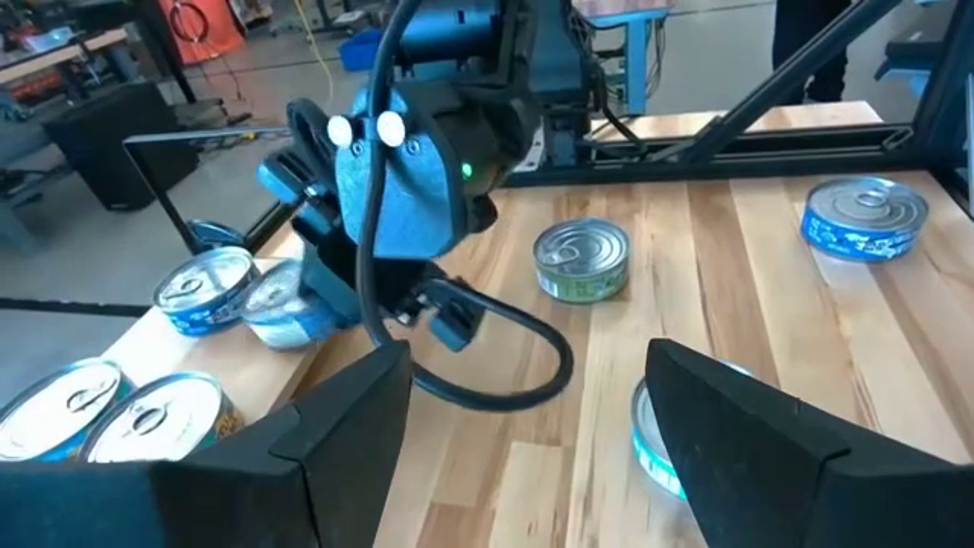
> Looking at the gripper, is the silver-lidded can at [583, 245] off to its left or its right?
Right.
> From the wrist camera view, how far is the blue-labelled tin at [201, 291] from the fingertips? A rough figure will do.
40 centimeters.
> The blue-sided tin at [863, 218], left or right of the fingertips, and how much? A rough figure will do.
Right by 30 centimeters.
> What's the approach-axis offset to the blue-sided tin at [863, 218] from the fingertips? A rough figure will do.
30 centimeters.
> By how much should the gripper move forward to bring its tips level with the silver-lidded can at [583, 245]? A rough figure will do.
33 centimeters.
